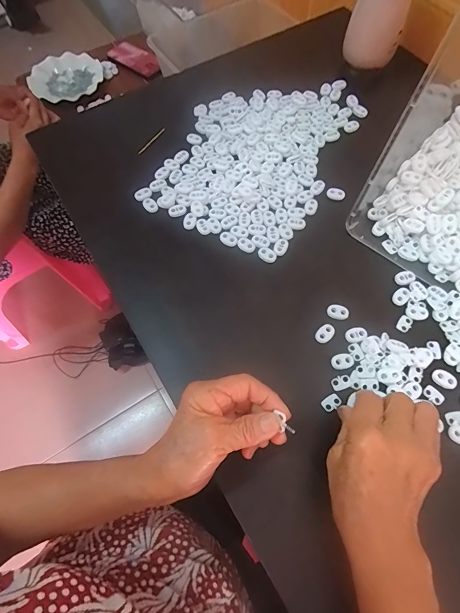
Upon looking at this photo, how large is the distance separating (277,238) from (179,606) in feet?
1.241

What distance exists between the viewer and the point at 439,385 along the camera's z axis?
327 mm

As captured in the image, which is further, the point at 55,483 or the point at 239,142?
the point at 239,142

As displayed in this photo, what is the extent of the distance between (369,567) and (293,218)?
0.338 metres

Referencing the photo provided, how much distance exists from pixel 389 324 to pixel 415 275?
0.225 feet

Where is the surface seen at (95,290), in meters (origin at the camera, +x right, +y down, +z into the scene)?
(-0.463, -0.056, 1.133)

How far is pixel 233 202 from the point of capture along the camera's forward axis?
1.367 feet

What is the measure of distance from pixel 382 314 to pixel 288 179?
0.208 m

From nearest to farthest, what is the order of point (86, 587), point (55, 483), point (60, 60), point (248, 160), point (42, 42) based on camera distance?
point (86, 587), point (55, 483), point (248, 160), point (60, 60), point (42, 42)

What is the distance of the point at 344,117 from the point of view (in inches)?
18.91

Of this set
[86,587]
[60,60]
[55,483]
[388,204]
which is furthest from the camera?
[60,60]

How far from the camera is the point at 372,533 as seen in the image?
22.1cm

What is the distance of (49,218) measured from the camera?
80.7 centimetres

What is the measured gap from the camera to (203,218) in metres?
0.407

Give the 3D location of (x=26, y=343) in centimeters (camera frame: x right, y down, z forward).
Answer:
(-71.1, 13.0, 115.4)

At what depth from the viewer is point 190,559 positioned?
0.338m

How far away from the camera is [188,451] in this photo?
0.243m

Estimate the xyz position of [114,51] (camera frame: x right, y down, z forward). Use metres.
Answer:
(-0.320, -0.705, 0.911)

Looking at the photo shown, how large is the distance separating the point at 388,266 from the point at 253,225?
0.164 meters

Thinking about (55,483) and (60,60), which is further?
(60,60)

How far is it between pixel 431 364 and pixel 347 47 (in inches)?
18.75

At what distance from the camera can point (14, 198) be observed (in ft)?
2.334

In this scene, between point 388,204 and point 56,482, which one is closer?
point 56,482
